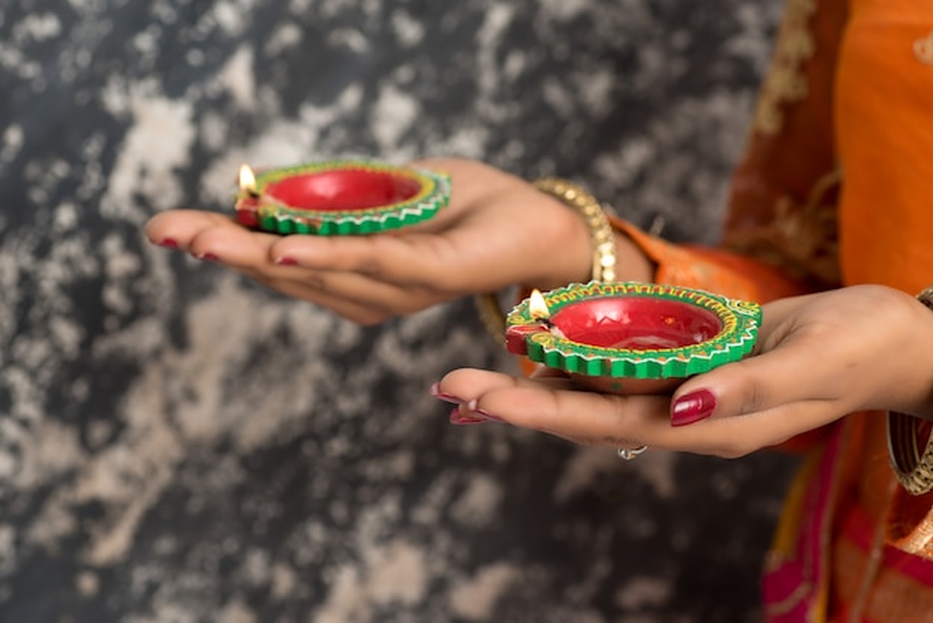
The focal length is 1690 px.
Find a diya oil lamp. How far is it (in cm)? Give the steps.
Location: (631, 333)
Edges: (505, 333), (756, 336)
Span in the image = √((756 - 505)² + (336 - 333)²) = 251 px
Real span ≈ 7.6 cm
Distance = focal length × real span / span in the image = 1690 × 7.6 / 251 = 51.2 cm
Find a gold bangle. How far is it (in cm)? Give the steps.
Location: (596, 239)
Edges: (486, 330), (599, 204)
Span in the image = √((599 - 486)² + (330 - 204)²) = 169 px
Real span ≈ 6.6 cm
Distance = focal length × real span / span in the image = 1690 × 6.6 / 169 = 66.0 cm
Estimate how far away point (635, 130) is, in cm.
81.2
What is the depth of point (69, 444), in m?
0.74
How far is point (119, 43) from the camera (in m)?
0.71
